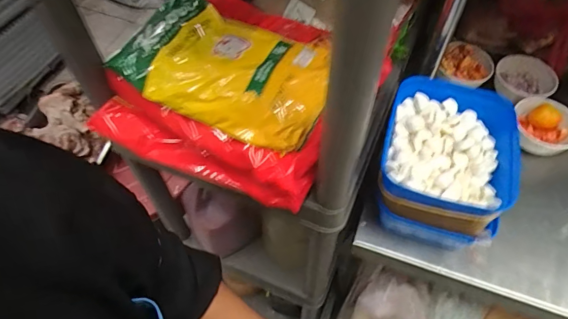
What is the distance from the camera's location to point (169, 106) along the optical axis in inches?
18.17

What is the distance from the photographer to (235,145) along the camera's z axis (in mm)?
448

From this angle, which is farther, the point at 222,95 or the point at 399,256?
the point at 399,256

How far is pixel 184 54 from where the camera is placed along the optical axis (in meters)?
0.45

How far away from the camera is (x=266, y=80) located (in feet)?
1.41

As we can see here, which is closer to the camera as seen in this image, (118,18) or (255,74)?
(255,74)

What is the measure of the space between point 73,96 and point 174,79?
705 millimetres

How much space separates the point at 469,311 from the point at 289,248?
35.4 centimetres

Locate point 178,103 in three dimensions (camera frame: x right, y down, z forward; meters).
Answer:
(-0.123, -0.066, 0.453)

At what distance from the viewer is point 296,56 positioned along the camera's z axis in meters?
0.45

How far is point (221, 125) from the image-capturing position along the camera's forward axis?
445mm

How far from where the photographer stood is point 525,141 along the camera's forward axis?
656 millimetres

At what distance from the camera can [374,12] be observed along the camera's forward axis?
0.887 feet

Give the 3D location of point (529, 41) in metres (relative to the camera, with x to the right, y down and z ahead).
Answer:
(0.471, -0.226, 0.731)

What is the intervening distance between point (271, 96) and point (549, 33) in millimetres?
612

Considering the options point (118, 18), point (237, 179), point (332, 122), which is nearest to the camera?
point (332, 122)

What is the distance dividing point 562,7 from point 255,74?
664 mm

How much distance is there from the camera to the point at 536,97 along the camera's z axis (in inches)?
26.24

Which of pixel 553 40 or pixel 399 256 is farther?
pixel 553 40

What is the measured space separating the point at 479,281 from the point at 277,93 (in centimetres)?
39.7

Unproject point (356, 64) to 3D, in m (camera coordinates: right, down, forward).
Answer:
(0.058, -0.077, 0.310)

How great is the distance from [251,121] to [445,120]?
30.4 cm

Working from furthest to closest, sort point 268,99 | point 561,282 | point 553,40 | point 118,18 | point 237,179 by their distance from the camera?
point 118,18
point 553,40
point 561,282
point 237,179
point 268,99
